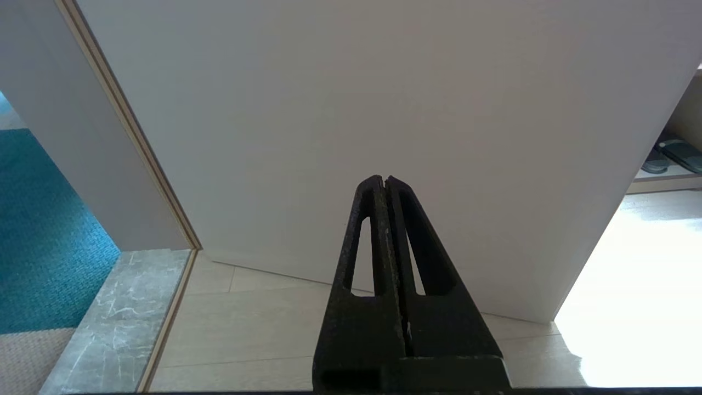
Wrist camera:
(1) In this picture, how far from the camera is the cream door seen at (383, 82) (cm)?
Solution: 56.0
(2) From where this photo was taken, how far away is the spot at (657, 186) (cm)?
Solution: 114.0
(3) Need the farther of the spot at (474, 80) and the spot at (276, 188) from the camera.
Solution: spot at (276, 188)
